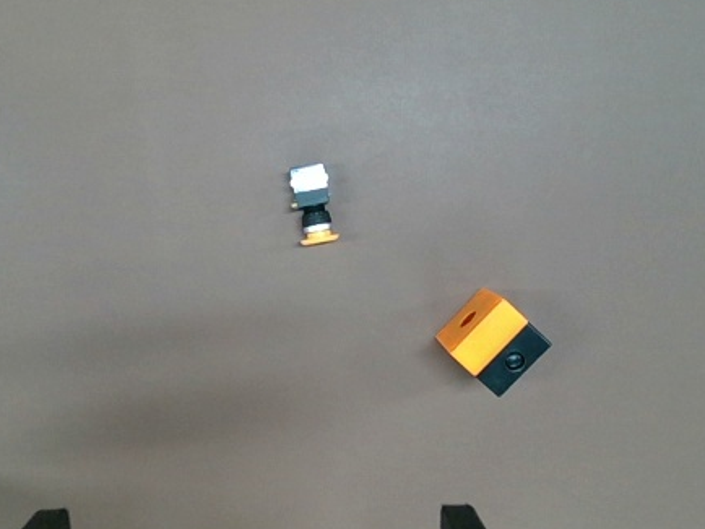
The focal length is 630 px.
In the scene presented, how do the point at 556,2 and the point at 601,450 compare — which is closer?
the point at 556,2

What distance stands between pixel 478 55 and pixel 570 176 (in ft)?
0.50

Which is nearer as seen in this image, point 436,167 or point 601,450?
point 436,167

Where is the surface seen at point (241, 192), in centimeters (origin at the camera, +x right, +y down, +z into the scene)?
(-11.3, -7.3, 63.3)

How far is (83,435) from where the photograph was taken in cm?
64.9

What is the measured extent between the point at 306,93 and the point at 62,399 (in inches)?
16.17

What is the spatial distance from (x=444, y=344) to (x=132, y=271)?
0.33m

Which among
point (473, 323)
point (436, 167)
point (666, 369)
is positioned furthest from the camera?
point (666, 369)

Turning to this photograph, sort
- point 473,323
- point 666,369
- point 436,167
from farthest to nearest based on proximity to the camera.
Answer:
point 666,369 → point 436,167 → point 473,323

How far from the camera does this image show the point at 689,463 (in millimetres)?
701

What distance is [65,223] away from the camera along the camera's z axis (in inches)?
24.56

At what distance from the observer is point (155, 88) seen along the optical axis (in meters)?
0.62

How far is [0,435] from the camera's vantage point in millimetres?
642

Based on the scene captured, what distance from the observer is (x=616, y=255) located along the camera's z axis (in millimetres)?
668

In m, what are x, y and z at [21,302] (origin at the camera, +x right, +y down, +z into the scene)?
(-0.347, 0.040, 0.629)

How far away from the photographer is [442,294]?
2.167ft

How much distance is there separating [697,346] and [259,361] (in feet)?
1.51

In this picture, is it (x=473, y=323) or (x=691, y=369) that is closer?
(x=473, y=323)

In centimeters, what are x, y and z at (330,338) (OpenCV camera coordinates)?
(-2.4, 7.8, 65.7)

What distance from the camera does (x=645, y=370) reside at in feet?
2.25

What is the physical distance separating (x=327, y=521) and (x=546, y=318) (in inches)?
12.68

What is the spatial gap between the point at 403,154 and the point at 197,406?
1.112ft

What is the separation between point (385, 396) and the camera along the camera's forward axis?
66.9 cm
